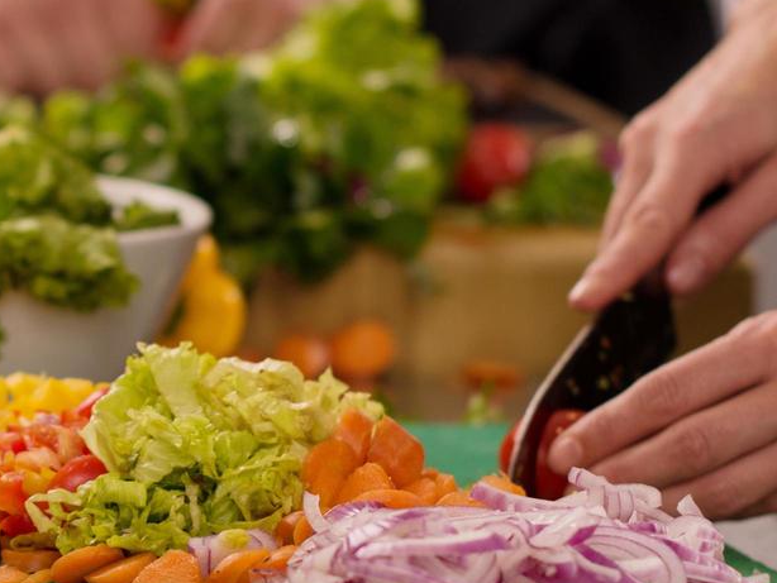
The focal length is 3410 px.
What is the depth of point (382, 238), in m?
1.698
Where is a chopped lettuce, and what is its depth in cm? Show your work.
Pixel: (199, 450)
Edges: (41, 520), (343, 388)
Size in the image = √((343 − 41)² + (520 − 388)²) = 330 px
Physical size ≈ 11.6 cm
Distance = focal length × physical size / size in the image = 3410 × 11.6 / 330 = 119.9 cm
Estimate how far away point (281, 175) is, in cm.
168.0
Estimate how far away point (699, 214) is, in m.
1.461
